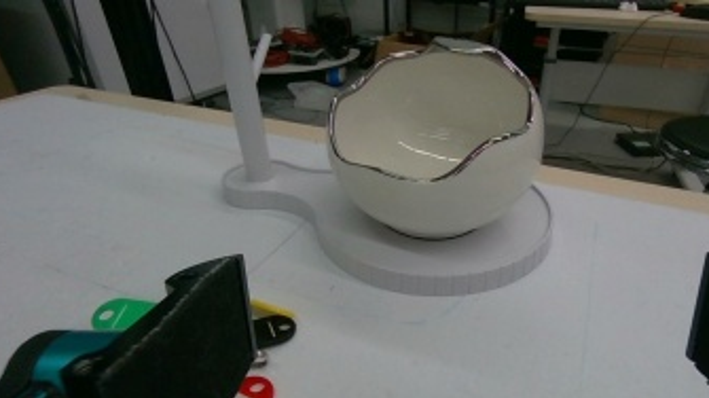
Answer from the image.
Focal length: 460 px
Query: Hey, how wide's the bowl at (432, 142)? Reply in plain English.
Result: 124 mm, roughly.
